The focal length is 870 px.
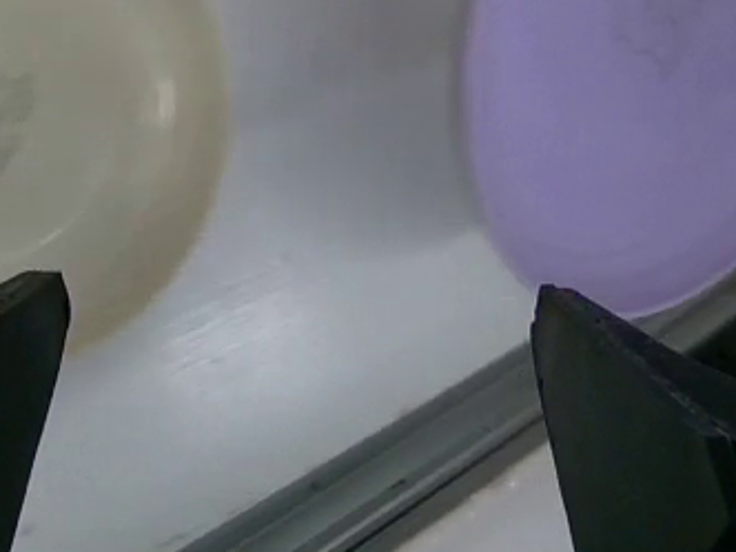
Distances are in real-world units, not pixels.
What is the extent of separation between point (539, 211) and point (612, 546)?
0.181m

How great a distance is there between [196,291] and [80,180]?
2.84 inches

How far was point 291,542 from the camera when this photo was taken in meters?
0.443

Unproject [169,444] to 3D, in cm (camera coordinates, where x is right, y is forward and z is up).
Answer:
(-8.8, 38.9, -7.4)

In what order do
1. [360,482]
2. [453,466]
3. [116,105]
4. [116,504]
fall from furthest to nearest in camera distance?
1. [453,466]
2. [360,482]
3. [116,504]
4. [116,105]

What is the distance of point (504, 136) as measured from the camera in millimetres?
261

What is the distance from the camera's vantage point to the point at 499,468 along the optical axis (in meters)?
0.522

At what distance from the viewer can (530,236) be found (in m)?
0.280

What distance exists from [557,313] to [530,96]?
0.146 metres

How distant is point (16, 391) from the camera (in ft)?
0.421

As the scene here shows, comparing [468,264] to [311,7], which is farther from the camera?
[468,264]

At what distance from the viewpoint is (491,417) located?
51.5 cm

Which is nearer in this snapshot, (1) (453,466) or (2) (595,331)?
(2) (595,331)

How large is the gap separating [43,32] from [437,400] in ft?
0.918

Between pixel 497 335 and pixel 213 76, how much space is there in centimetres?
22.9

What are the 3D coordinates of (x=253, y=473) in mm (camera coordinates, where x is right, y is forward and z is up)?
(-54, 419, -93)

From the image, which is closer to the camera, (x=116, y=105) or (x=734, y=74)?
(x=734, y=74)

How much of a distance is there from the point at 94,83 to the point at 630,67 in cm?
20.4

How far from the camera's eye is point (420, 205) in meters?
0.454

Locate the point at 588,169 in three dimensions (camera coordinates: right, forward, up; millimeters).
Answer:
(73, 292, 36)

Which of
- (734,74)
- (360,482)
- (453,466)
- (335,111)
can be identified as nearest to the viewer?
(734,74)

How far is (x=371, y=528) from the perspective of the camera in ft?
1.559

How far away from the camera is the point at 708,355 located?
1.974 feet
